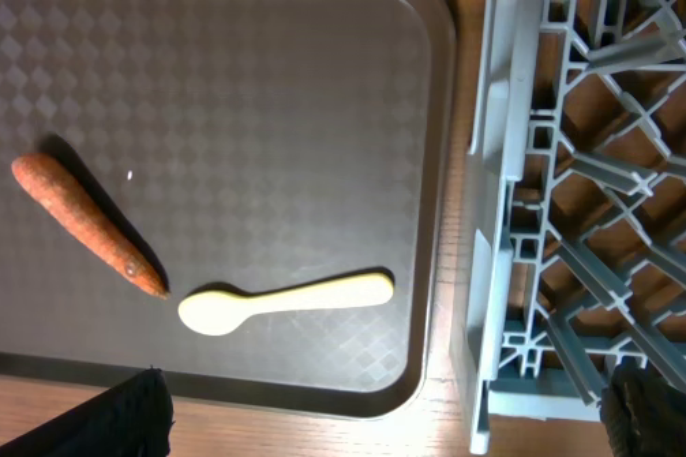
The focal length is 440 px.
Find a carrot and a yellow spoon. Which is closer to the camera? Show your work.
Carrot: at (45, 179), depth ≈ 28.2 cm
Yellow spoon: at (214, 311), depth ≈ 32.0 cm
Depths: 28.2 < 32.0
Closer: carrot
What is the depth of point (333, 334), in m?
0.322
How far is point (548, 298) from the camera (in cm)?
29.6
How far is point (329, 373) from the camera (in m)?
0.332
